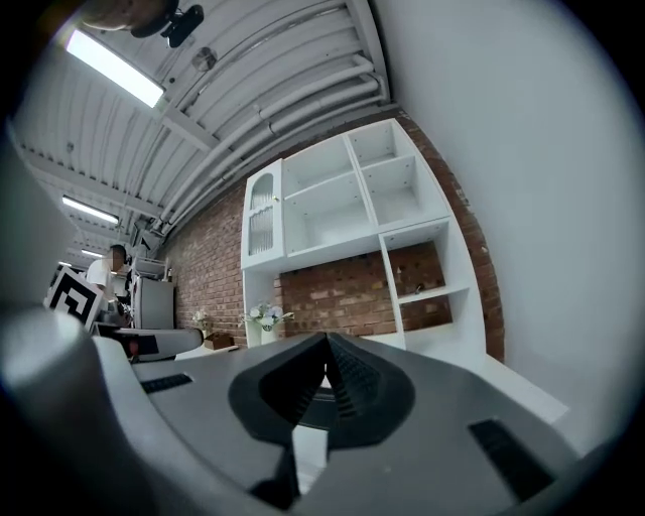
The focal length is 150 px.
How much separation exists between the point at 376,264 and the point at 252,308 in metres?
0.671

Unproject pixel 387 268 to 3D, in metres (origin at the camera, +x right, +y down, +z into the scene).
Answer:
(0.214, 0.034, 0.503)

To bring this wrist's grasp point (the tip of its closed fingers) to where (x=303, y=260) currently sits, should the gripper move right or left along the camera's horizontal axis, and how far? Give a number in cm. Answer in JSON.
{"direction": "left", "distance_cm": 10.0}

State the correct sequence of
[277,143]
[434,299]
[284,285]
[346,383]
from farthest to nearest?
1. [277,143]
2. [284,285]
3. [434,299]
4. [346,383]

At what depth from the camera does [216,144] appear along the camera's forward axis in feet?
4.113

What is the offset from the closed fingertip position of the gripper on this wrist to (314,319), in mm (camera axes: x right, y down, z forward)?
(-56, 312, 765)

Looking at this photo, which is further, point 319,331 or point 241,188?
point 241,188

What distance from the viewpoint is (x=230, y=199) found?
5.001 ft

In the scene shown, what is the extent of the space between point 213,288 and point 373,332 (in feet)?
4.938

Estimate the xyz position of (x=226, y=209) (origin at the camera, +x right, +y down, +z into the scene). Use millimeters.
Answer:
(-1129, -567, 1512)

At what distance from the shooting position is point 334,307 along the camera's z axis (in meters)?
0.844

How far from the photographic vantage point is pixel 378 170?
62.2 cm

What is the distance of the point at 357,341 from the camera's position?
0.296ft

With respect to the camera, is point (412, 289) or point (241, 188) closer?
point (412, 289)

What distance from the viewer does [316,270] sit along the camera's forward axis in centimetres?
93.1

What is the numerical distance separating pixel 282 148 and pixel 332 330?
1701 mm

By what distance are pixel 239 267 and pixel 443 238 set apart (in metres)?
1.409

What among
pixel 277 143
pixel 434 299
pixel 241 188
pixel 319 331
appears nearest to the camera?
pixel 434 299

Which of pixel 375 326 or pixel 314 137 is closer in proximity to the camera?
pixel 375 326

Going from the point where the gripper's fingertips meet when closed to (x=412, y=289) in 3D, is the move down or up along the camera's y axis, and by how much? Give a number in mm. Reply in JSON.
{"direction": "down", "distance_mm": 104}

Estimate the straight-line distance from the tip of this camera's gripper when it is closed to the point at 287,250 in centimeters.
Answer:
61.1

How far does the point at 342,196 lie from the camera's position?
780 millimetres

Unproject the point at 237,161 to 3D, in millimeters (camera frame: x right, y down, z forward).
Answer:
(-976, -1077, 1383)

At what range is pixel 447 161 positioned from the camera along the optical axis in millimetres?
719

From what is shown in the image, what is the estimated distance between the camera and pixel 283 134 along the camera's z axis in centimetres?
118.1

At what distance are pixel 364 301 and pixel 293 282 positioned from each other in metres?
0.463

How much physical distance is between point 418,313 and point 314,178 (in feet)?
3.384
